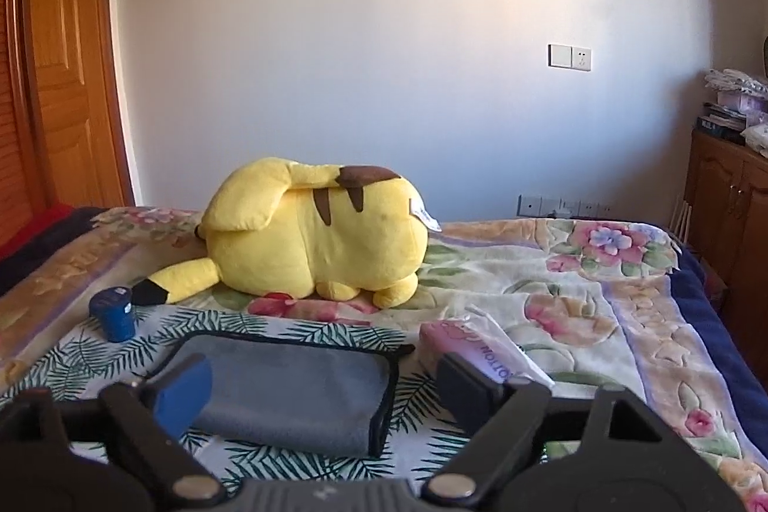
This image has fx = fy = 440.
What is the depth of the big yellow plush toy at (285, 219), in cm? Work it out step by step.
Real span: about 21.4 cm
Edges: (284, 293), (286, 160)
Span in pixels = sqrt((286 - 284)^2 + (293 - 160)^2) = 133 px
Depth = focal length * real span / span in pixels = 440 * 21.4 / 133 = 70.8 cm
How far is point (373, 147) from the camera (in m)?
1.600
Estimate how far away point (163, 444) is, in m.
0.067
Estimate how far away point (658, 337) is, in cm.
52.6
